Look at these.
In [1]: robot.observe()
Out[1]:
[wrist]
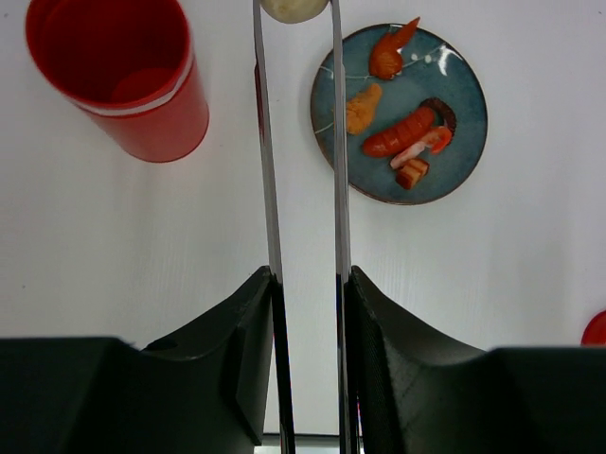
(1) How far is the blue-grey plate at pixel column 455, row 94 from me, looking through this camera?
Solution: The blue-grey plate at pixel column 455, row 94 has a depth from the camera of 0.440 m.
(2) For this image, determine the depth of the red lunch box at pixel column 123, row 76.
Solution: From the viewpoint of this photo, the red lunch box at pixel column 123, row 76 is 0.380 m away.
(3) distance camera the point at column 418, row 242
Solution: The point at column 418, row 242 sits 0.435 m from the camera.
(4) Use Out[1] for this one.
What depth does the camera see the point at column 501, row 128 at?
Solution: The camera is separated from the point at column 501, row 128 by 0.464 m.
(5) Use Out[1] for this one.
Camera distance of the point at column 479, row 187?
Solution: The camera is separated from the point at column 479, row 187 by 0.453 m.
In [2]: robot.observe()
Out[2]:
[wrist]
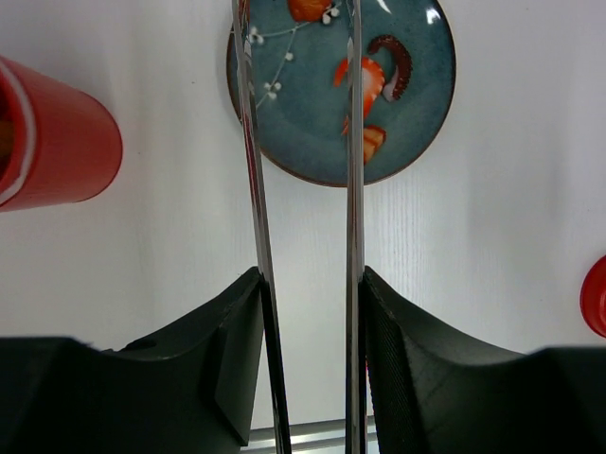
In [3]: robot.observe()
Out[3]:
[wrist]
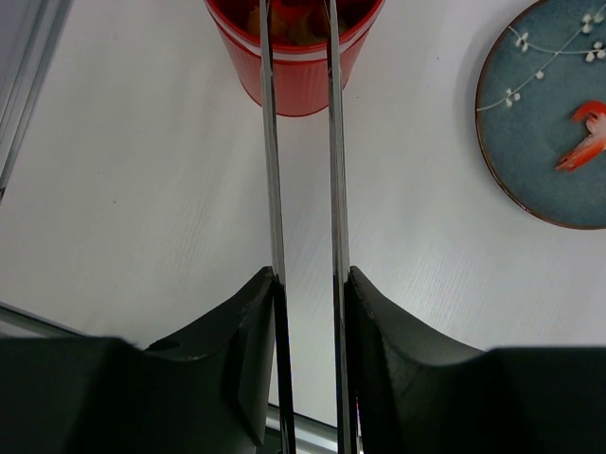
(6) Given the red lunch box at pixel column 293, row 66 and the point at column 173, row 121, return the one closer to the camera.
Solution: Of the red lunch box at pixel column 293, row 66 and the point at column 173, row 121, the lower depth value goes to the red lunch box at pixel column 293, row 66.
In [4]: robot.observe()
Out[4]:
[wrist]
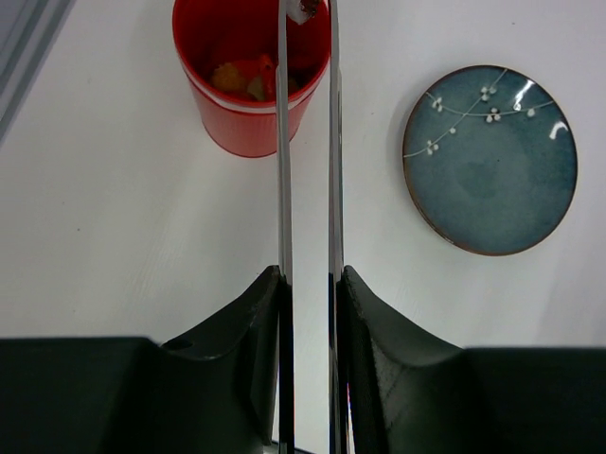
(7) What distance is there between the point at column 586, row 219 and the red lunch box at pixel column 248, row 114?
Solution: The point at column 586, row 219 and the red lunch box at pixel column 248, row 114 are 0.431 m apart.
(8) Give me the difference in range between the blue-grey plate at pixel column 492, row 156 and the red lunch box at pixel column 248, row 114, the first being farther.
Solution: In this image, the blue-grey plate at pixel column 492, row 156 is behind the red lunch box at pixel column 248, row 114 by roughly 0.167 m.
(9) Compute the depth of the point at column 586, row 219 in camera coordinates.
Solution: The camera's distance to the point at column 586, row 219 comes out to 0.445 m.
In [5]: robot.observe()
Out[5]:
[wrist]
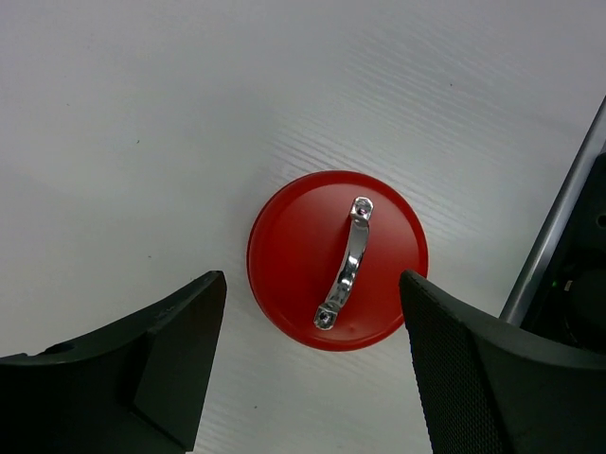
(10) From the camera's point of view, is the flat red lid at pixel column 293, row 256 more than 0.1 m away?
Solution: yes
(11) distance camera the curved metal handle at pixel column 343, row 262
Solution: The distance from the camera to the curved metal handle at pixel column 343, row 262 is 0.200 m.
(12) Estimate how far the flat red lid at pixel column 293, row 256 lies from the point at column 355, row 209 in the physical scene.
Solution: The straight-line distance between the point at column 355, row 209 and the flat red lid at pixel column 293, row 256 is 0.043 m.
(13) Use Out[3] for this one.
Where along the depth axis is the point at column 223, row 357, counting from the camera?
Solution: The point at column 223, row 357 appears at a camera distance of 0.064 m.
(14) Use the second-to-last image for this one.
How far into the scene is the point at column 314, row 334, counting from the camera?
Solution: The point at column 314, row 334 has a depth from the camera of 0.390 m.
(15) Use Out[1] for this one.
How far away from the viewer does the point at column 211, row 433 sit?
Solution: The range from the camera to the point at column 211, row 433 is 0.062 m.
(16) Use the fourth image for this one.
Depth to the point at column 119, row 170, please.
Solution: The camera is separated from the point at column 119, row 170 by 0.367 m.
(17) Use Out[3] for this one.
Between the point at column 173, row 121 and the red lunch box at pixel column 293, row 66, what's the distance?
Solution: Between the point at column 173, row 121 and the red lunch box at pixel column 293, row 66, the distance is 0.171 m.
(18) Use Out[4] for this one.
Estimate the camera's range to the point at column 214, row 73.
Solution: The point at column 214, row 73 appears at a camera distance of 0.346 m.
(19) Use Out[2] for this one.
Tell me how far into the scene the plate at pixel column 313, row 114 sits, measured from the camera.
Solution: The range from the camera to the plate at pixel column 313, row 114 is 0.352 m.
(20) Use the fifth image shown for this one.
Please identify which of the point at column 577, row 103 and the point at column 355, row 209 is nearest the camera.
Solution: In the comparison between the point at column 577, row 103 and the point at column 355, row 209, the closer to the camera is the point at column 355, row 209.
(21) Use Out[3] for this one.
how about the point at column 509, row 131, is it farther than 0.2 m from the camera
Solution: yes
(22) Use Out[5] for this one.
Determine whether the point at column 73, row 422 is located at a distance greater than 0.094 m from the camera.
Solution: no
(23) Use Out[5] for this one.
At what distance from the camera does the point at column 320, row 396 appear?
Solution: The distance between the lens and the point at column 320, row 396 is 0.229 m.
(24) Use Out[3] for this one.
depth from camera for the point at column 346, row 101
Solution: The estimated depth of the point at column 346, row 101 from the camera is 0.340 m.
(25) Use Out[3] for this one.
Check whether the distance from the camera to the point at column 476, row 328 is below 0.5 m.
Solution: yes
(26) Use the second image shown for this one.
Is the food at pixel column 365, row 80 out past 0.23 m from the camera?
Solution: yes
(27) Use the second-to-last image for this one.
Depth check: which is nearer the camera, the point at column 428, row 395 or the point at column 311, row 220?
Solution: Between the point at column 311, row 220 and the point at column 428, row 395, the nearer to the camera turns out to be the point at column 428, row 395.
